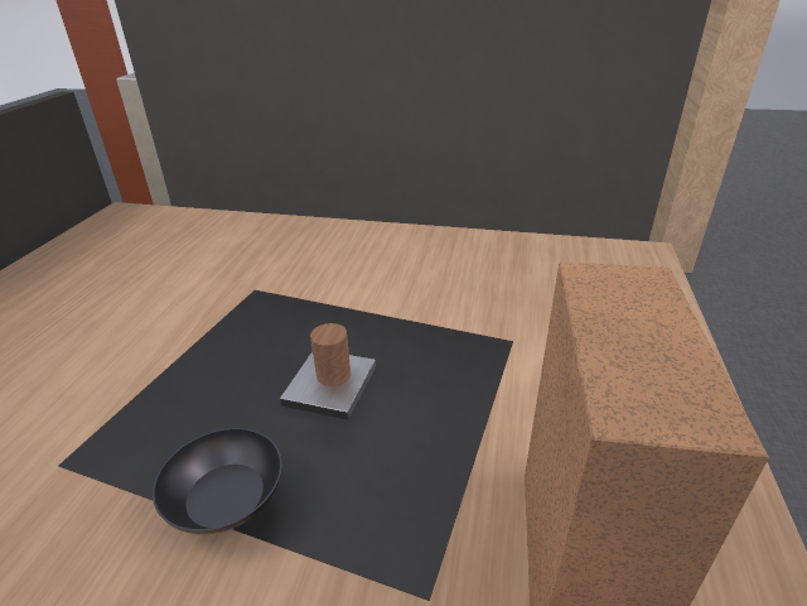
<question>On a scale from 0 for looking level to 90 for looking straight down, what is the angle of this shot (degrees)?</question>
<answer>34 deg.</answer>
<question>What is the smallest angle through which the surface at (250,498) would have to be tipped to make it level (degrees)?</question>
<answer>0 deg.</answer>
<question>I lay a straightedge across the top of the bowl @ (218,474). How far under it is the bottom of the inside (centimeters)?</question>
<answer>2.2 centimetres.</answer>
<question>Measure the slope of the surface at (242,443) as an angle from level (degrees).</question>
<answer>55 deg.</answer>
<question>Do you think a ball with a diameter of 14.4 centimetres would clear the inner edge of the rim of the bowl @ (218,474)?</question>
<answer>No.</answer>
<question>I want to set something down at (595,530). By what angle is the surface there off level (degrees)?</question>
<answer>90 deg.</answer>
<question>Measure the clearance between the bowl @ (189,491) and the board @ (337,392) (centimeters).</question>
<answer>5.8 centimetres.</answer>
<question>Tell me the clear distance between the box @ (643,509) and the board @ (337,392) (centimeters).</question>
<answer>15.3 centimetres.</answer>
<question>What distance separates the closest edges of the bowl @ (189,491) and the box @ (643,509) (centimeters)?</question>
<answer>17.4 centimetres.</answer>
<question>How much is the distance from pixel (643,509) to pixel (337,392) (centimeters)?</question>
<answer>30.6 centimetres.</answer>
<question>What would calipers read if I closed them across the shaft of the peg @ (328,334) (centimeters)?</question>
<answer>3.2 centimetres.</answer>
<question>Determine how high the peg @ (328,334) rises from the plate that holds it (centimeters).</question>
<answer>4.7 centimetres.</answer>
